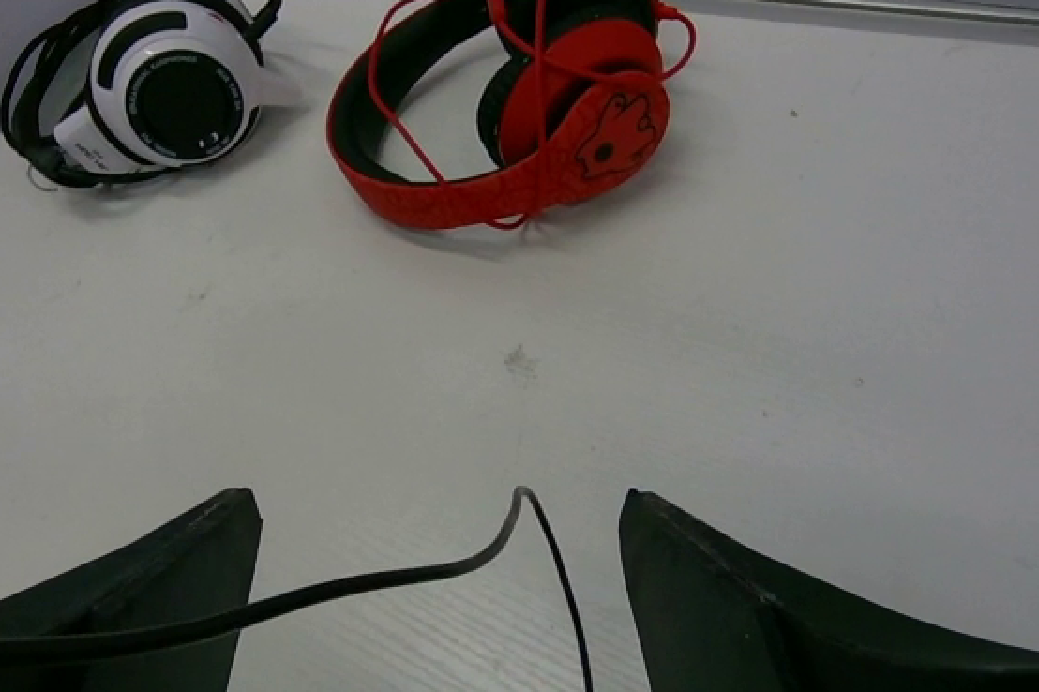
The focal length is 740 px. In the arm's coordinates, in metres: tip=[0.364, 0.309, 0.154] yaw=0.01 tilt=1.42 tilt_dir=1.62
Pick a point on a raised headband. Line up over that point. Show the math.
Raised headband: at (426, 203)
Where the gripper would land: (537, 669)
Error right in the image ≈ -0.033 m
Error up in the image ≈ 0.212 m
Image right, in the arm's axes = (cos(yaw), sin(yaw)) = (cos(0.01), sin(0.01)) = (1.000, 0.010)
Image up, in the arm's axes = (-sin(yaw), cos(yaw)) = (-0.010, 1.000)
Move = error right * image right + error up * image up = -0.033 * (1.000, 0.010) + 0.212 * (-0.010, 1.000) = (-0.035, 0.212) m
Target = tip + move = (0.364, 0.309) + (-0.035, 0.212) = (0.329, 0.521) m
Distance to move = sqrt((-0.035)^2 + 0.212^2) = 0.215 m
Lined up before the move (within 0.02 m)? 0.215 >= 0.02, so no
